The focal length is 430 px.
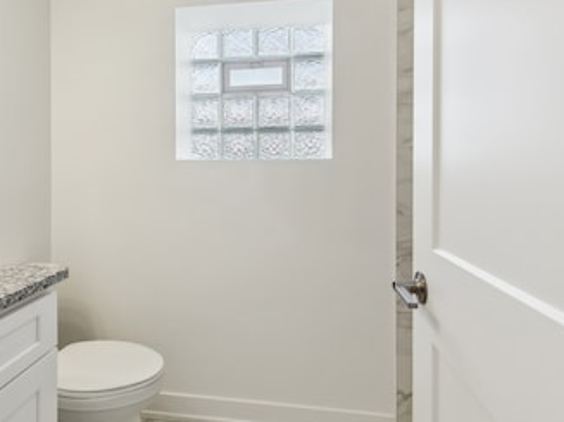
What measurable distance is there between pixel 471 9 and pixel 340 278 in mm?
1374

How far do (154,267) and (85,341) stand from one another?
0.42 m

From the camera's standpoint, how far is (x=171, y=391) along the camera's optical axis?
197cm

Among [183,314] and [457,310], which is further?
[183,314]

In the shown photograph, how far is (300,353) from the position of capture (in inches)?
76.6

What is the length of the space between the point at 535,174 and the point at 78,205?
1.86m

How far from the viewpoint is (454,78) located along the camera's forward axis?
739 mm

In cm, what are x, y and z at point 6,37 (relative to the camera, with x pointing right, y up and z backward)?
(-111, 70, -152)

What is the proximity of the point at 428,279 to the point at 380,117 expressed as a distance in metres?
1.07

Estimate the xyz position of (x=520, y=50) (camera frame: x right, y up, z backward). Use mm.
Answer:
(280, 197, -544)

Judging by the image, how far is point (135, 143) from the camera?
73.1 inches

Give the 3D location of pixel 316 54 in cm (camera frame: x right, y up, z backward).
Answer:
(14, 71, -190)

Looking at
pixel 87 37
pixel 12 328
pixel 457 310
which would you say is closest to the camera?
pixel 457 310

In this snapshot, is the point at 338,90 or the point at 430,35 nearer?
the point at 430,35

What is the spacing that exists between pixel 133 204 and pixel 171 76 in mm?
609

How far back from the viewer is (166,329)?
1.95 m

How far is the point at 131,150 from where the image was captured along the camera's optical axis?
186 cm

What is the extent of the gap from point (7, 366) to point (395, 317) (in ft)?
4.73

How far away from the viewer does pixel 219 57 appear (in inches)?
75.8

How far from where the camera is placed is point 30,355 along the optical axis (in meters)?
0.97

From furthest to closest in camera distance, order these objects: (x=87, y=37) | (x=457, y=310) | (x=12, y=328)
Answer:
(x=87, y=37)
(x=12, y=328)
(x=457, y=310)

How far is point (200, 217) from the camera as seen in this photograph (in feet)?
6.22
